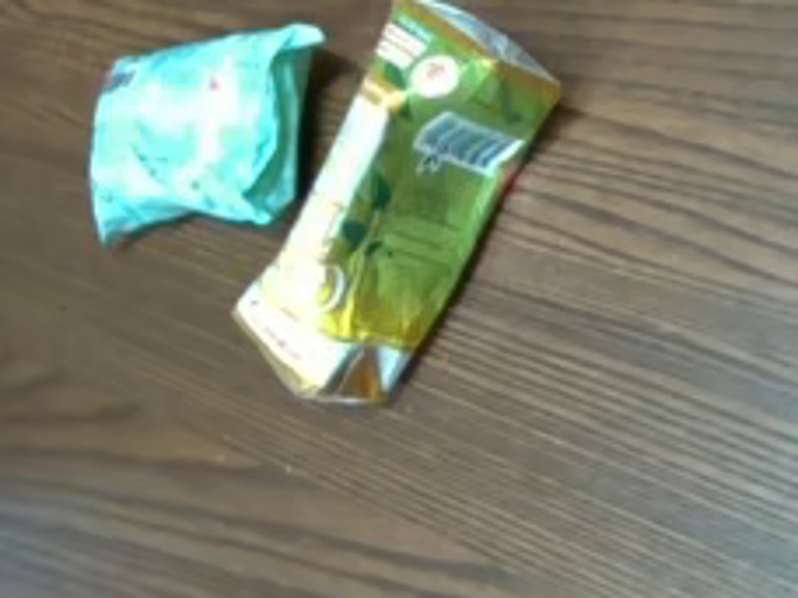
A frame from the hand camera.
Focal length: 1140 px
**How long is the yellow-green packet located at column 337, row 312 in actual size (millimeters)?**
134 millimeters.

